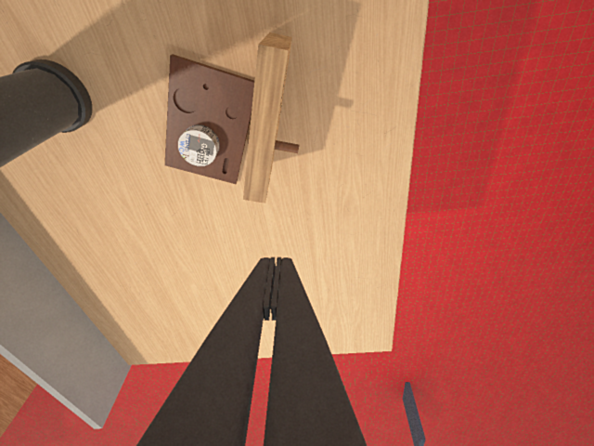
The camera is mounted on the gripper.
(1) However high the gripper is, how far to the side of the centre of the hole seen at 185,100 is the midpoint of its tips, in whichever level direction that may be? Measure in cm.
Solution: 14.8
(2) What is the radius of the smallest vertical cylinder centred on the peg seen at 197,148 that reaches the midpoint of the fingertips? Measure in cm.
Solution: 15.9
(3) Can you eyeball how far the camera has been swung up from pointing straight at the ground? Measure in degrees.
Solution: 36
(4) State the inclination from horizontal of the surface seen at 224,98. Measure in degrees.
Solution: 0
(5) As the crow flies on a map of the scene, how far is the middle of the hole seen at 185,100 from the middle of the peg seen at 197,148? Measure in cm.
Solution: 5.9
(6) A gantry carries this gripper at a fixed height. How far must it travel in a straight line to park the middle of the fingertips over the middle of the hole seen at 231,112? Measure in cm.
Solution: 9.5
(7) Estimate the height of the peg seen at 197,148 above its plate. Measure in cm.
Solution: 2.3
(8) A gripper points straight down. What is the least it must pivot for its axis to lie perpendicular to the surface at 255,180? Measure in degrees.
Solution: 0
